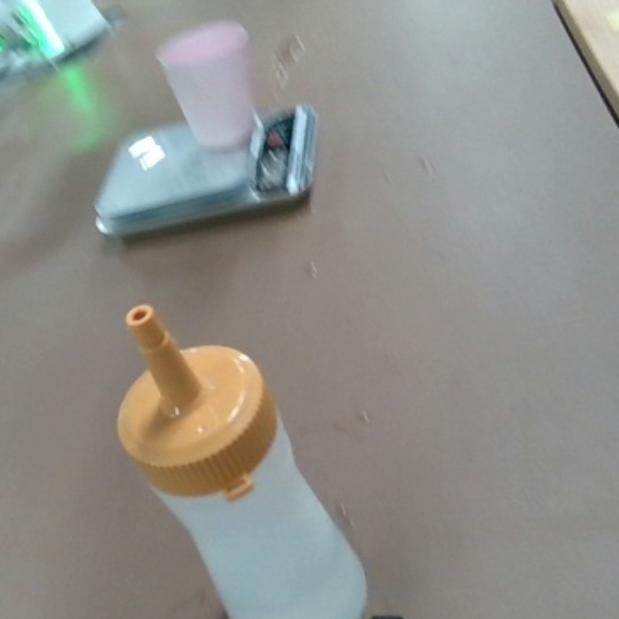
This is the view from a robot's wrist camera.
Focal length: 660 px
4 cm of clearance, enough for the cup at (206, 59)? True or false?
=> False.
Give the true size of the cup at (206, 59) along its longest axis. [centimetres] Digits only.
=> 10.4
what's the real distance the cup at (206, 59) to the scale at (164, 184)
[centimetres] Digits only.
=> 11.0
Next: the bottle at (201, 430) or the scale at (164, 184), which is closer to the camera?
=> bottle
